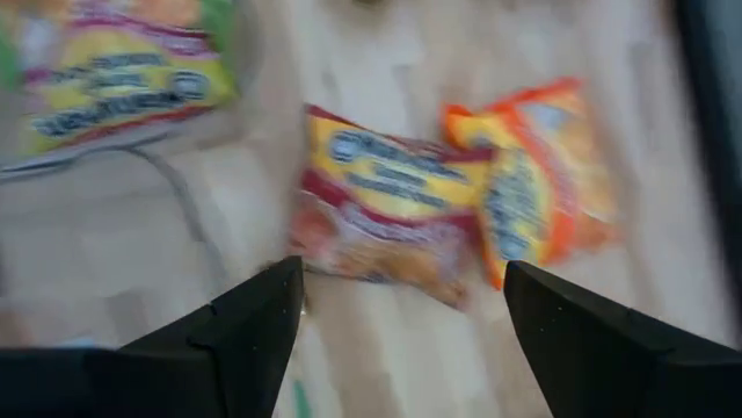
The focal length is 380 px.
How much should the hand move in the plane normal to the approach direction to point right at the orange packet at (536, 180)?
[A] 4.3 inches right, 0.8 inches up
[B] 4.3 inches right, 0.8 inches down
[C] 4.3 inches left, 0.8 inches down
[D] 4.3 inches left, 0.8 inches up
[B] 4.3 inches right, 0.8 inches down
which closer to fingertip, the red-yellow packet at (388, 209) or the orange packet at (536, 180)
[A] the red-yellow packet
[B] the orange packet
[A] the red-yellow packet
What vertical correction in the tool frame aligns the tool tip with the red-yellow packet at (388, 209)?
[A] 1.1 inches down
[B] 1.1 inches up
[A] 1.1 inches down
